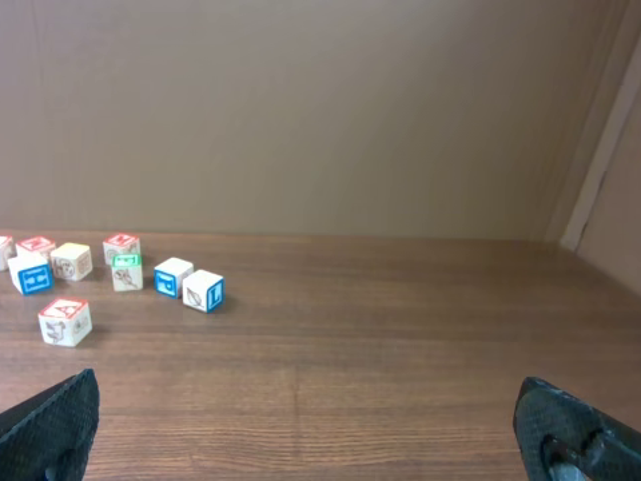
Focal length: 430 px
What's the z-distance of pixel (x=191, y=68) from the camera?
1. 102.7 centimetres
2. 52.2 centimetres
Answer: 2.
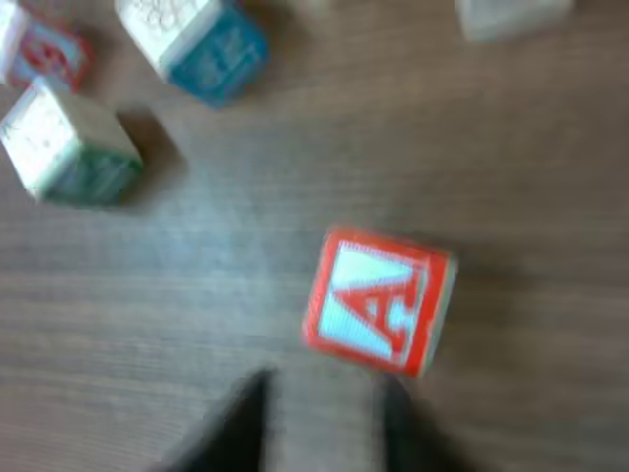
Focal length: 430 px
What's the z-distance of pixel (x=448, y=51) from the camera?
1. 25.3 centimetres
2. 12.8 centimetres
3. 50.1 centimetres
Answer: 2.
